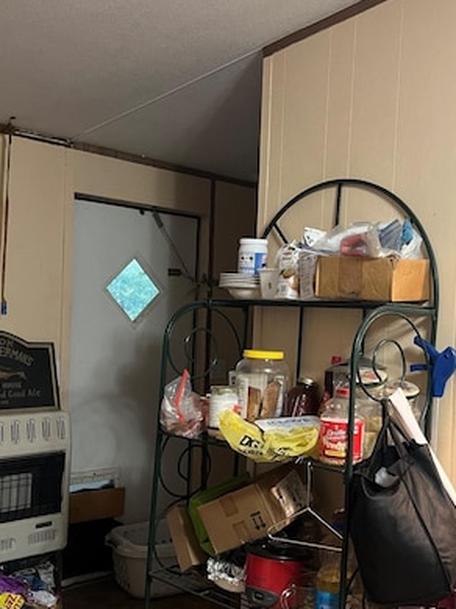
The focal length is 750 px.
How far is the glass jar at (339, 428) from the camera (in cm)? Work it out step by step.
Edge pixels: (342, 387), (339, 461)
Real size ≈ 17.7 cm
Apparent size = √((342 − 339)² + (461 − 387)²) = 74 px
Depth = focal length × real size ÷ apparent size = 750 × 17.7 ÷ 74 = 179.4 cm
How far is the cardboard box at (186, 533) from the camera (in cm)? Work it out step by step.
Edge pixels: (170, 507), (195, 568)
Real size ≈ 18.7 cm
Apparent size = √((195 − 170)² + (568 − 507)²) = 66 px
Depth = focal length × real size ÷ apparent size = 750 × 18.7 ÷ 66 = 212.5 cm
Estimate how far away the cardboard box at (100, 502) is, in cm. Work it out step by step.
Edge pixels: (68, 507), (125, 501)
Real size ≈ 26.2 cm
Apparent size = √((125 − 68)² + (507 − 501)²) = 57 px
Depth = focal length × real size ÷ apparent size = 750 × 26.2 ÷ 57 = 344.7 cm
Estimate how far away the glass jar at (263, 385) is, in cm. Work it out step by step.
Edge pixels: (252, 349), (252, 421)
Real size ≈ 20.0 cm
Apparent size = 421 − 349 = 72 px
Depth = focal length × real size ÷ apparent size = 750 × 20.0 ÷ 72 = 208.3 cm
